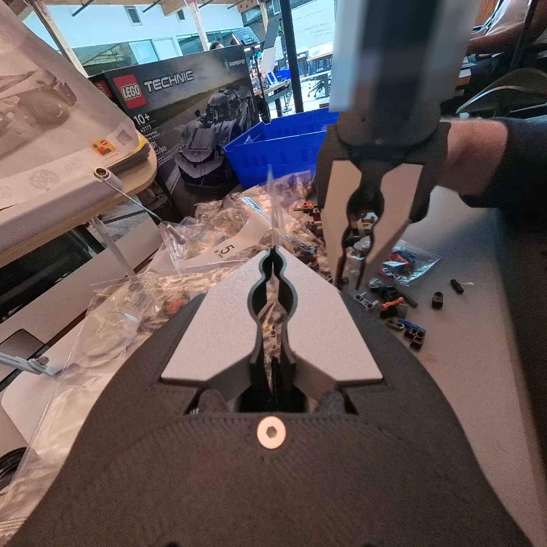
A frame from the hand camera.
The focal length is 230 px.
closer to camera: the surface at [4, 231] or the surface at [91, 18]?
a. the surface at [91, 18] b. the surface at [4, 231]

b. the surface at [4, 231]

Depth check: which is nearer the camera, the surface at [33, 402] or the surface at [380, 196]?
a. the surface at [380, 196] b. the surface at [33, 402]

a. the surface at [380, 196]

Give the depth of the surface at [345, 239] relative to the camera.
a. 187 mm b. 125 mm

a. 187 mm

Looking at this photo, what's the depth of the surface at [414, 165]?
a. 365 mm b. 77 mm c. 795 mm d. 168 mm

d. 168 mm

